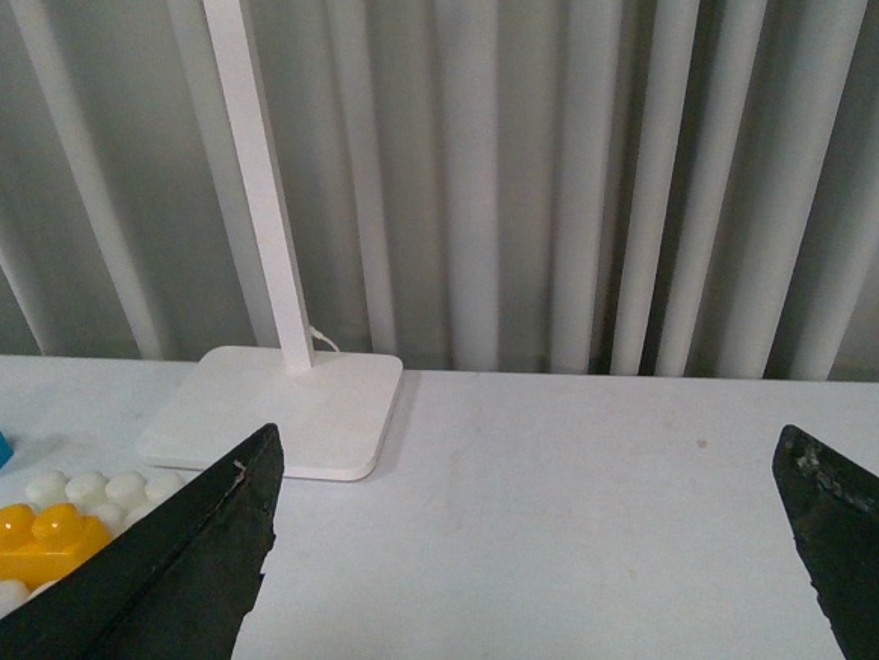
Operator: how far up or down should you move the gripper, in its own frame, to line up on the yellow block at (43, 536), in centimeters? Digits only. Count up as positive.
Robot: -25.0
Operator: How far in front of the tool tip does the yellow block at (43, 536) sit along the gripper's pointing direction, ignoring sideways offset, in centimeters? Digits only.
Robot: 17.9
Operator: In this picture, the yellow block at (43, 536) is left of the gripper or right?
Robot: left
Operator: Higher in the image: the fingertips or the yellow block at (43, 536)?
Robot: the fingertips
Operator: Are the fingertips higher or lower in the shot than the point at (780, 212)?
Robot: lower
